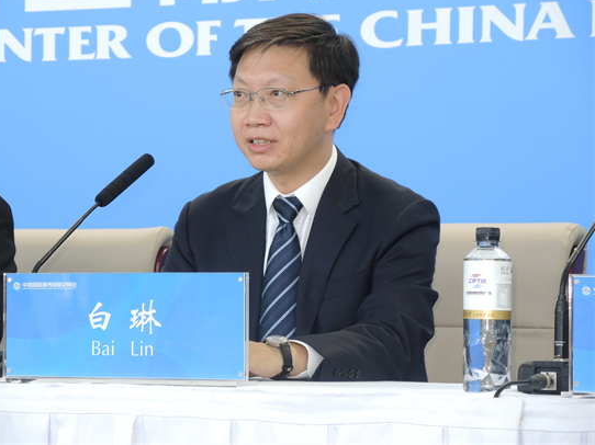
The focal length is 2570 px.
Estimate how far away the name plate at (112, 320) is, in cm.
357.0
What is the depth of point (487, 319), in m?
3.367
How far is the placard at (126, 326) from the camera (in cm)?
357.0
